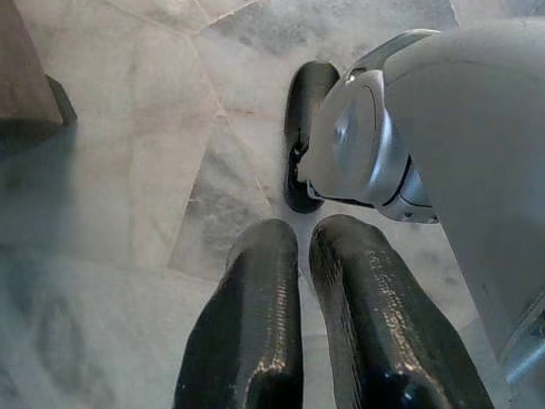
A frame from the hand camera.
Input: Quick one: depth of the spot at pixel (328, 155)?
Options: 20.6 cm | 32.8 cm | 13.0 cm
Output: 32.8 cm
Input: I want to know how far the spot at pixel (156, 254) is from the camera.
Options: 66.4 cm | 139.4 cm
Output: 66.4 cm
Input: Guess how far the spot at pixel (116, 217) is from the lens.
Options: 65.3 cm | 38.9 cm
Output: 65.3 cm
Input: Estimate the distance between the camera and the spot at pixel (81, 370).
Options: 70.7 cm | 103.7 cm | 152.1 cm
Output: 70.7 cm
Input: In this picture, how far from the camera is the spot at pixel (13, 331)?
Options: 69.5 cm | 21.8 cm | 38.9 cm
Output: 69.5 cm
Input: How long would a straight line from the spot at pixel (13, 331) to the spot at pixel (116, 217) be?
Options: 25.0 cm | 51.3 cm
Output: 25.0 cm
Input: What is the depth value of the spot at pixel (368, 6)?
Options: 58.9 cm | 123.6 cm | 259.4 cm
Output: 58.9 cm
